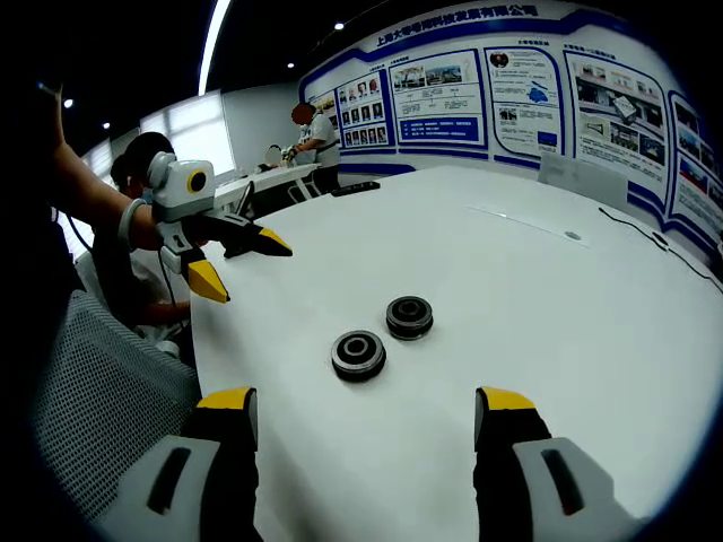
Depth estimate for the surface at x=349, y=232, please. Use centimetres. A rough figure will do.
43 centimetres.
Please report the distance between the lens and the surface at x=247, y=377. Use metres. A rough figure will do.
0.18 metres.
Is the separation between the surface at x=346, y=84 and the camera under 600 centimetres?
Yep.
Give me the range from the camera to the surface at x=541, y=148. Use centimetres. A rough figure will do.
136 centimetres.
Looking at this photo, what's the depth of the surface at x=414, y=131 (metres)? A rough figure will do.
2.27 metres.
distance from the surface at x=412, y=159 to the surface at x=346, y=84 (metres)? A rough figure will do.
1.60 metres.
